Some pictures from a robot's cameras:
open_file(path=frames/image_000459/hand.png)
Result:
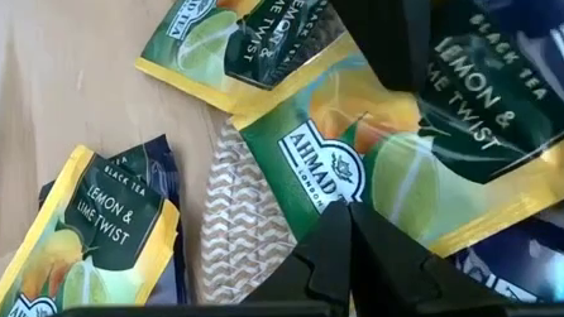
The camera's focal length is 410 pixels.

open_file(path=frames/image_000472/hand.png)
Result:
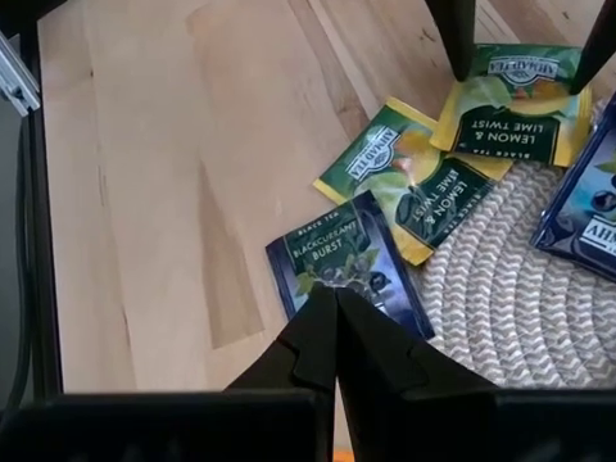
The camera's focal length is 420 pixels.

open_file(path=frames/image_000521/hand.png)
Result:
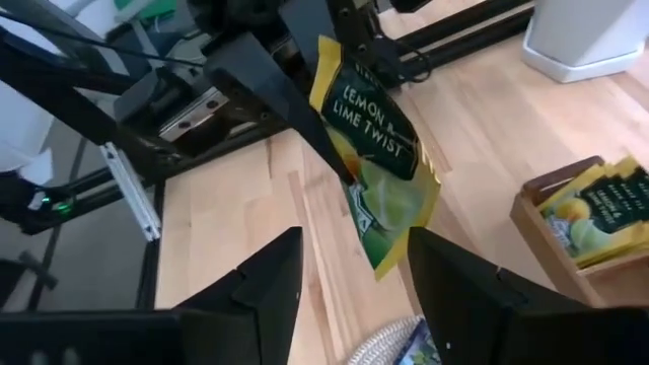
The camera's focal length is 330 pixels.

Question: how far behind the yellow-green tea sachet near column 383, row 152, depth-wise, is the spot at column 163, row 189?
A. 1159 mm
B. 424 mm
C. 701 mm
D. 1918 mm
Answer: B. 424 mm

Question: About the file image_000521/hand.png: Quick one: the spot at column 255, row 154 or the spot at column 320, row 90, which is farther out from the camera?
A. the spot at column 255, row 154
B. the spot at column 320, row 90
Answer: A. the spot at column 255, row 154

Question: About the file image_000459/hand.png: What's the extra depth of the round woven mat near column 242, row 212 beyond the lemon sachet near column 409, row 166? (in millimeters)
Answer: 21 mm.

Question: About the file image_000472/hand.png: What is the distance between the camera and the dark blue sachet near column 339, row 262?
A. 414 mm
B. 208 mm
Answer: B. 208 mm

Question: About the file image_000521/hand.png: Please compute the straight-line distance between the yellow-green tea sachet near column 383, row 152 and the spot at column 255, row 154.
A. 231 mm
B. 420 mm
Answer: B. 420 mm

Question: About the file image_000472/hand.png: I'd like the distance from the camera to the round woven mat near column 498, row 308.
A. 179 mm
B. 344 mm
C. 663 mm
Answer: A. 179 mm

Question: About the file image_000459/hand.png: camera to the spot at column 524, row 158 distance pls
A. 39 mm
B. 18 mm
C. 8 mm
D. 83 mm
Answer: D. 83 mm

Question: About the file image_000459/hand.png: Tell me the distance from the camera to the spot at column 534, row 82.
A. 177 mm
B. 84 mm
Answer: B. 84 mm

